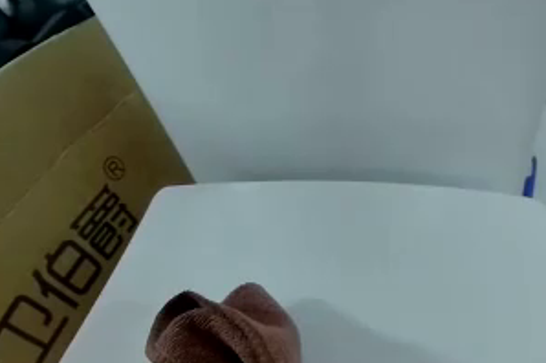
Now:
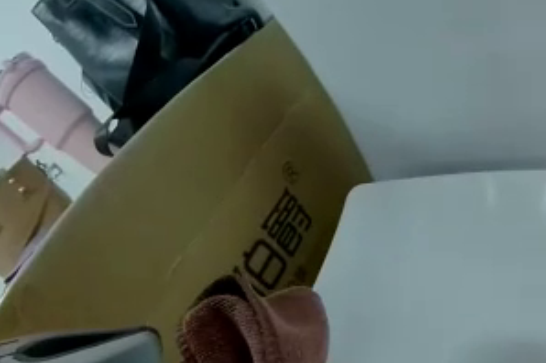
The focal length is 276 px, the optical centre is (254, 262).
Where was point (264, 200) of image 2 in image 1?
[76, 197]
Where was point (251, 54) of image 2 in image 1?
[85, 37]
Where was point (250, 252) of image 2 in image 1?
[54, 253]
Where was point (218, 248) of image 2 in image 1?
[16, 248]
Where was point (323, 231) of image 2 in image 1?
hidden
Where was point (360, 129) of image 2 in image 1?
[171, 126]
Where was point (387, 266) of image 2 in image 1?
[162, 279]
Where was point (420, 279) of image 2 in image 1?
hidden
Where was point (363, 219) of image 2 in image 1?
[158, 224]
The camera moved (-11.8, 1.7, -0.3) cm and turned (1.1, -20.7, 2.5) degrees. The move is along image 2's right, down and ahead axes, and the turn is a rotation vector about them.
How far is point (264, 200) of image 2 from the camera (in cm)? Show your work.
Same point in image 1: (76, 197)
Lens distortion: too large to triangulate
Depth ≈ 37.6 cm
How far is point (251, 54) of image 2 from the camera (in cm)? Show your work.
Same point in image 1: (85, 37)
Lens distortion: too large to triangulate
Depth ≈ 33.8 cm
